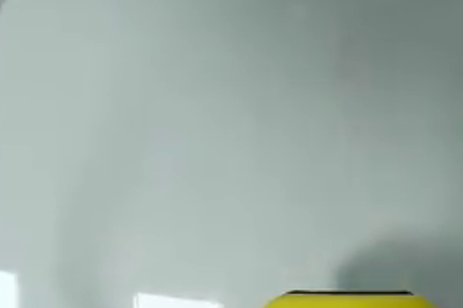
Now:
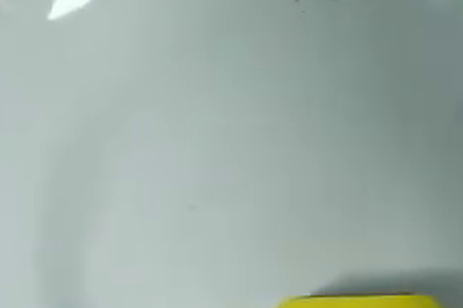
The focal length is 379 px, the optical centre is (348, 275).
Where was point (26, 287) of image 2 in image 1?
out of view
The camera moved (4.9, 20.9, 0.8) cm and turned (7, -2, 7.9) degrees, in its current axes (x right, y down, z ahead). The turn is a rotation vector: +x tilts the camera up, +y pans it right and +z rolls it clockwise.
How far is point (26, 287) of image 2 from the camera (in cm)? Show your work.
Match in image 1: out of view, so can't triangulate
Depth: about 13.7 cm
